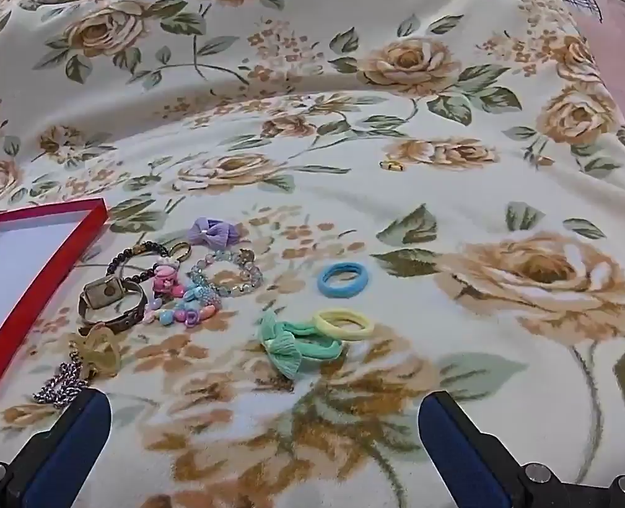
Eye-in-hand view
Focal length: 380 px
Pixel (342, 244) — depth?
32.0 centimetres
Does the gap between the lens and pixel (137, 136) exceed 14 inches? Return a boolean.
true
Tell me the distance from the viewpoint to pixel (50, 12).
52.0 centimetres
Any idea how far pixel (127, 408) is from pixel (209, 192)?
29.2 centimetres
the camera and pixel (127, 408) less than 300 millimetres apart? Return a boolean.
true
